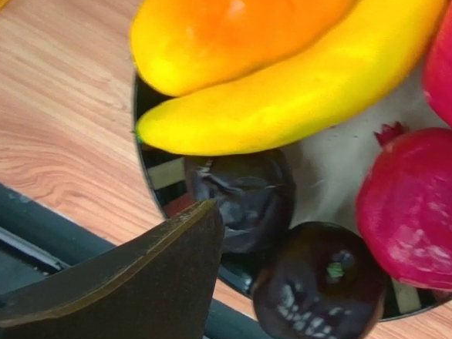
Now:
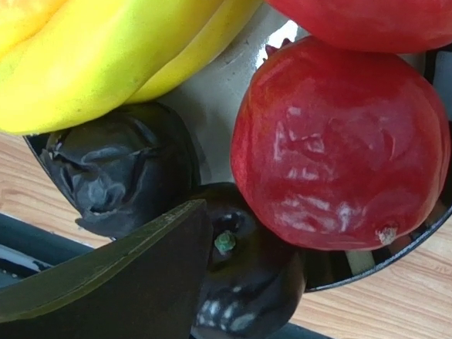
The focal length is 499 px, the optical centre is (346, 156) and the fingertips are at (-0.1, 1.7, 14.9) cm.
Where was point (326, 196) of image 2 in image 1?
[443, 246]
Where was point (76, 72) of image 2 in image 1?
[273, 119]
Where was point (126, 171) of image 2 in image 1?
[262, 200]
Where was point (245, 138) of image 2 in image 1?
[385, 193]
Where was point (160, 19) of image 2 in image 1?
[359, 96]
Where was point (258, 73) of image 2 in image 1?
[395, 146]
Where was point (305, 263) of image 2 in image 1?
[385, 298]
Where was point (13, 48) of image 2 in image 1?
[210, 87]
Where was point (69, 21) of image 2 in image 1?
[281, 82]
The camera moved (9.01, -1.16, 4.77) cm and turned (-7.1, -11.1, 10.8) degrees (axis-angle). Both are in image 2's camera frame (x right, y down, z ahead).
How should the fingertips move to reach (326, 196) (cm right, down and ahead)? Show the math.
Match in image 1: (443, 246)
Lens distortion: small
With the camera's turn undone = (443, 246) rotated by (7.1, 11.1, -10.8) degrees = (557, 157)
Disparity in x = 557 − 326 = 231 px
Pixels from centre = 557 − 346 = 211 px
Depth = (focal length × move right − pixels from centre × move ahead) / disparity = (499 × 9.01 − 211 × 4.77) / 231 = (4495.99 − 1006.47) / 231 = 3489.52 / 231 = 15.1 cm
Right of the camera = (x − centre x) × depth / focal length = (326 − 346) × 15.1 / 499 = -0.6 cm
Down from the camera = (y − centre y) × depth / focal length = (196 − 156) × 15.1 / 499 = 1.2 cm
From the fingertips = (right, down, depth) − fingertips = (-0.6, 1.2, 15.1) − (-0.1, 1.7, 14.9) = (-0.5, -0.5, 0.2) cm
If I closed now, would that point be between the fingertips? yes
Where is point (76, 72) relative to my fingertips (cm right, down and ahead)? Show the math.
Match in image 1: (273, 119)
Lens distortion: small
With the camera's turn undone = (273, 119) rotated by (7.1, 11.1, -10.8) degrees = (358, 62)
Disparity in x = 358 − 76 = 282 px
Pixels from centre = 358 − 346 = 12 px
Depth = (focal length × move right − pixels from centre × move ahead) / disparity = (499 × 9.01 − 12 × 4.77) / 282 = (4495.99 − 57.24) / 282 = 4438.75 / 282 = 15.7 cm
Right of the camera = (x − centre x) × depth / focal length = (76 − 346) × 15.7 / 499 = -8.5 cm
Down from the camera = (y − centre y) × depth / focal length = (72 − 156) × 15.7 / 499 = -2.6 cm
From the fingertips = (right, down, depth) − fingertips = (-8.5, -2.6, 15.7) − (-0.1, 1.7, 14.9) = (-8.4, -4.3, 0.8) cm
If I closed now, would that point be between the fingertips? no
